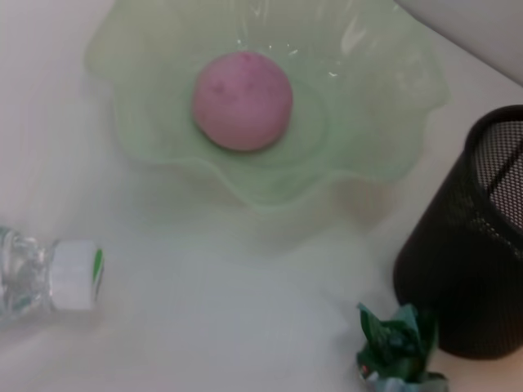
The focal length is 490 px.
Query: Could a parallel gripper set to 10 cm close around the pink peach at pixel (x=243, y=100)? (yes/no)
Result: Yes.
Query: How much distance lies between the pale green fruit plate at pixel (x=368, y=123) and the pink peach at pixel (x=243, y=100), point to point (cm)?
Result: 9.4 cm.
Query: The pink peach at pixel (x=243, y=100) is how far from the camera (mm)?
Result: 304 mm.
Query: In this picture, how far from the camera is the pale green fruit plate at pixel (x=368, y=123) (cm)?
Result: 34.4 cm.
